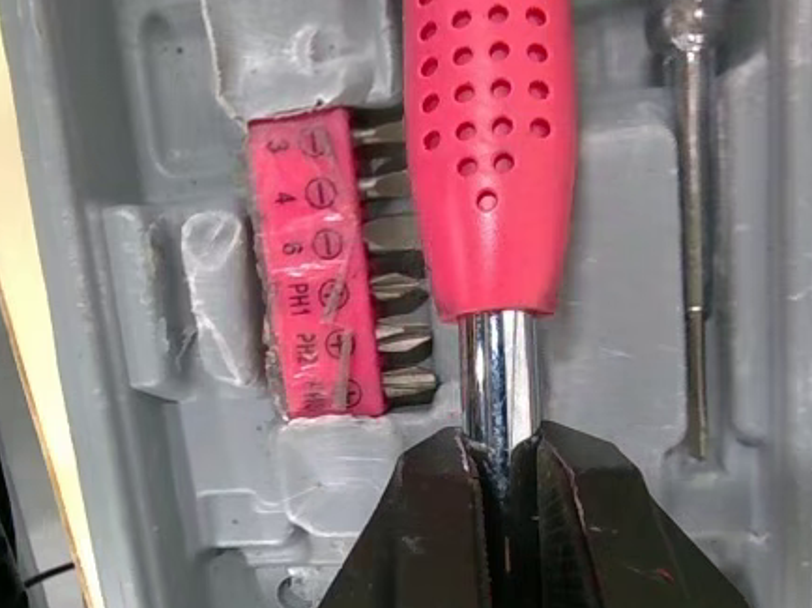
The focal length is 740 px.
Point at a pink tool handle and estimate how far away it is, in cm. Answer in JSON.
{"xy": [489, 47], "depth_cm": 9.0}
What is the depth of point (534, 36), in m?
0.091
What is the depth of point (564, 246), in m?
0.096
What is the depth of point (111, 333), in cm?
12.2
